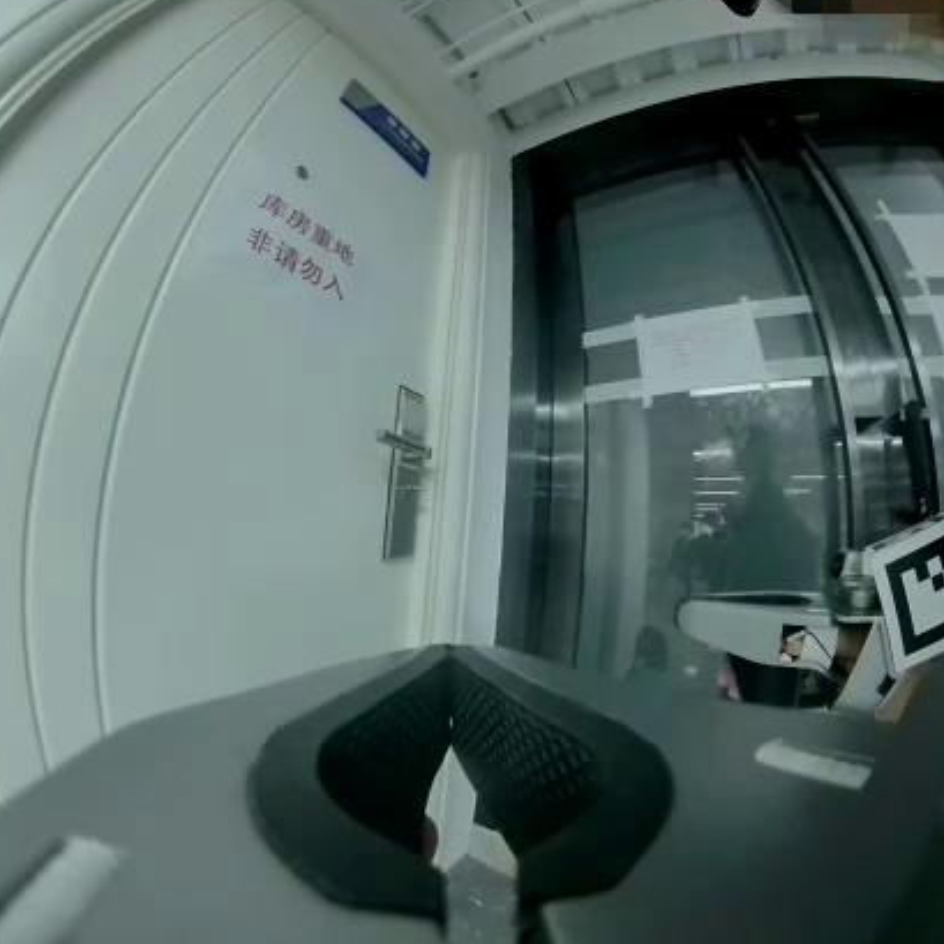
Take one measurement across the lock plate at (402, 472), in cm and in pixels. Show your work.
Physical size: about 33.2 cm
Edge pixels: (400, 384), (410, 554)
Size in the image = sqrt((410 - 400)^2 + (554 - 384)^2) = 170 px
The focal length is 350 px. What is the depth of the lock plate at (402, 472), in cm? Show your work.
Depth = focal length * physical size / size in the image = 350 * 33.2 / 170 = 68.4 cm
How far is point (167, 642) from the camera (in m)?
0.325
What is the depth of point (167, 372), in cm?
34.1
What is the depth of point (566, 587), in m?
0.902
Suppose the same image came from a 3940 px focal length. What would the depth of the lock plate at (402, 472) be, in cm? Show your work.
Depth = focal length * physical size / size in the image = 3940 * 33.2 / 170 = 769.5 cm
